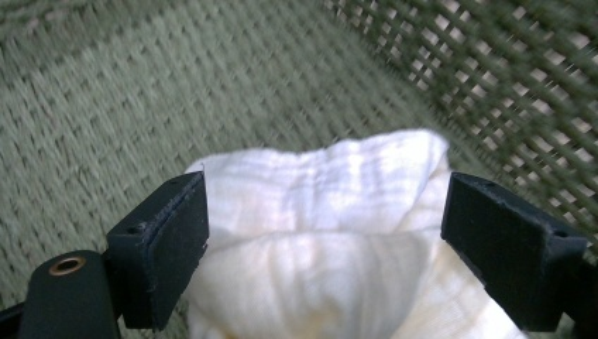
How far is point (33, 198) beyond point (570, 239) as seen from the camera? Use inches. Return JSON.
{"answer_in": 4}
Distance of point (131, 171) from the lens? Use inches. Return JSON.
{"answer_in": 7}
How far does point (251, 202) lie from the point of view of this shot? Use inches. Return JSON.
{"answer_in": 7}
